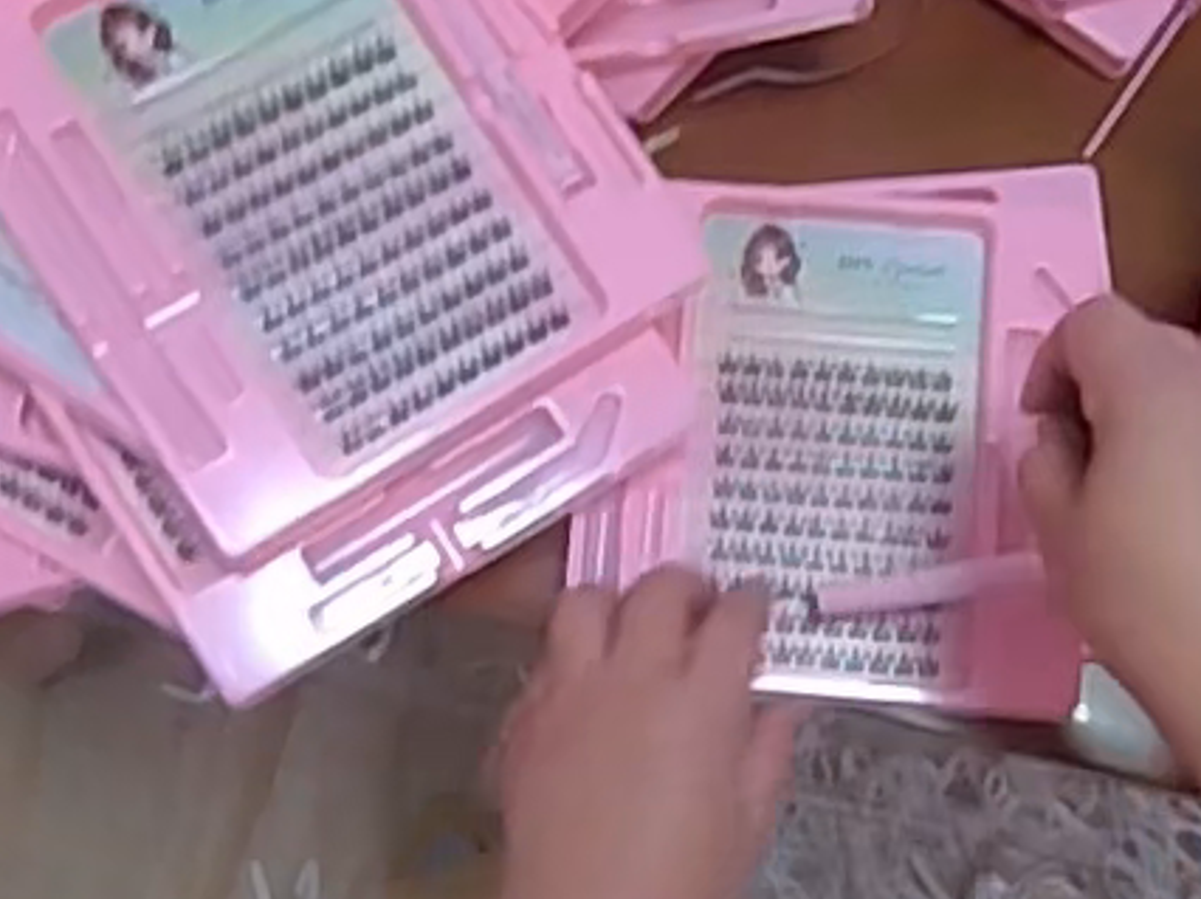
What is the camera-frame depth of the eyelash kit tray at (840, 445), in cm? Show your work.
Edges: (840, 182), (840, 702)
Actual size across the line of sight ≈ 19.7 cm
Size in pixels = 702 − 182 = 520 px
Focal length ≈ 1610 px
Depth = focal length × actual size / size in pixels = 1610 × 19.7 / 520 = 61.0 cm
